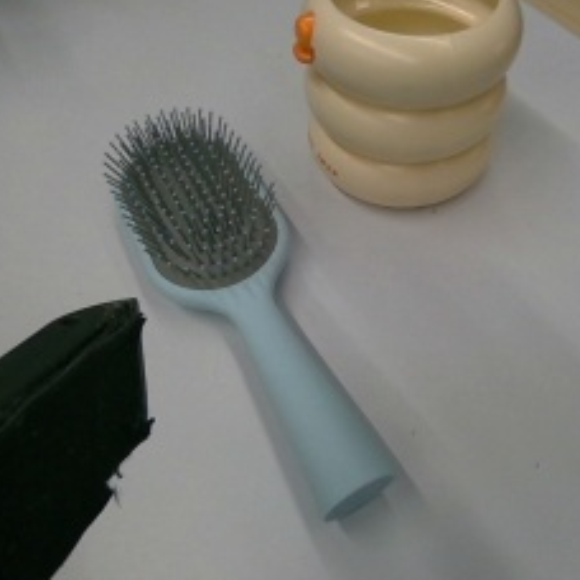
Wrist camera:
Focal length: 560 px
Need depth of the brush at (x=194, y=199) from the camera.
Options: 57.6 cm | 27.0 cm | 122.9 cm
27.0 cm
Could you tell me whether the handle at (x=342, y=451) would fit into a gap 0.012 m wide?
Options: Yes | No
No
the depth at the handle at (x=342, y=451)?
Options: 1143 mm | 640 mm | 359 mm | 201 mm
201 mm
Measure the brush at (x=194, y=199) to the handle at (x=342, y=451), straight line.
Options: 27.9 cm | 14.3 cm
14.3 cm
